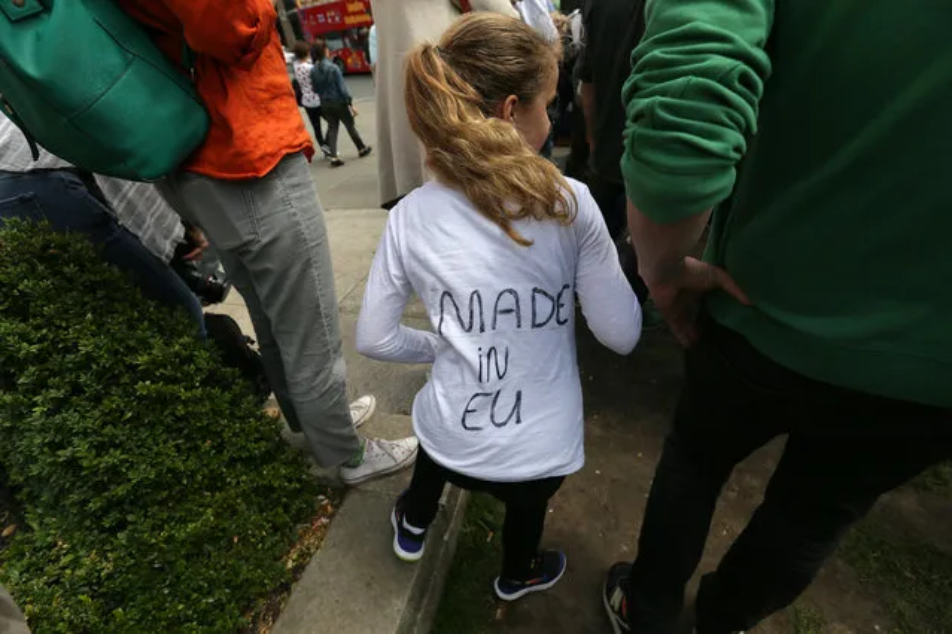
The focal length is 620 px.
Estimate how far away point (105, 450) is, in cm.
115.3
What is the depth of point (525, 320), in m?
1.011
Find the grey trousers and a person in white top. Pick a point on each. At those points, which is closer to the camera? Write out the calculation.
Grey trousers: pixel (280, 290), depth ≈ 128.0 cm
Person in white top: pixel (492, 290), depth ≈ 98.9 cm
Compare the depths: 98.9 < 128.0
Closer: person in white top
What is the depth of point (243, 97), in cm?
112.8
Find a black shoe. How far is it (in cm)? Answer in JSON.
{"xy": [538, 579], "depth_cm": 144.8}
